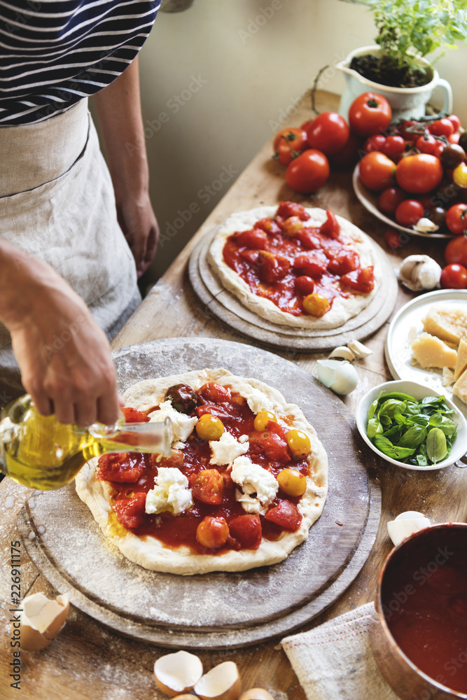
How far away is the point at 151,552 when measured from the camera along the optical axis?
1.46m

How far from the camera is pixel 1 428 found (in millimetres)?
1271

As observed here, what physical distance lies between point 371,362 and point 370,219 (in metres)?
0.97

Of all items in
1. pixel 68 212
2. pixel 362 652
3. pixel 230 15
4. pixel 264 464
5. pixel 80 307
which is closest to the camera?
pixel 80 307

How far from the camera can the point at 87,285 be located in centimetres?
223

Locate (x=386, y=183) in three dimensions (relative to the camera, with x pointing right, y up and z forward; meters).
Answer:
(0.76, 0.83, 2.70)

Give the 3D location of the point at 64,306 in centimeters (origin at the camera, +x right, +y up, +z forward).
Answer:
(-35, 9, 112)

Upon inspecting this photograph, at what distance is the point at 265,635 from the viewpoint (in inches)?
54.3

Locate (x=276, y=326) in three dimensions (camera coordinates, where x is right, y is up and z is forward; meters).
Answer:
(0.17, 0.09, 2.17)

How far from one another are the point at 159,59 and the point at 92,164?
2.15 metres

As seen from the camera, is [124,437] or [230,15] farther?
[230,15]

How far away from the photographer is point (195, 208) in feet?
14.3

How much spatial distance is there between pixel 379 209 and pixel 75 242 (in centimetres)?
151

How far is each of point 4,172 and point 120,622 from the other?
1396 mm

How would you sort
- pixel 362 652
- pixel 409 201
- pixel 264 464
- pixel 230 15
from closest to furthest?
1. pixel 362 652
2. pixel 264 464
3. pixel 409 201
4. pixel 230 15

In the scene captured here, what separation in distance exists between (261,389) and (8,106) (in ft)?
3.89

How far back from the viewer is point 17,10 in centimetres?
142

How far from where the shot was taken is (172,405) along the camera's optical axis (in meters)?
1.76

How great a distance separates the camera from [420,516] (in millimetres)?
1603

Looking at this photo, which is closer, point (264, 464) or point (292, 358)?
point (264, 464)

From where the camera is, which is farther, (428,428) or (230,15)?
(230,15)

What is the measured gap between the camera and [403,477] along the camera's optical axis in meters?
1.79

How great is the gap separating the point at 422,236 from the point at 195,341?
4.40 ft
